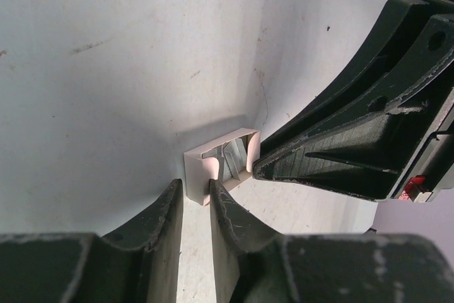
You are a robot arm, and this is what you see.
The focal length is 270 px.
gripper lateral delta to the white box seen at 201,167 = Right 0.3 cm
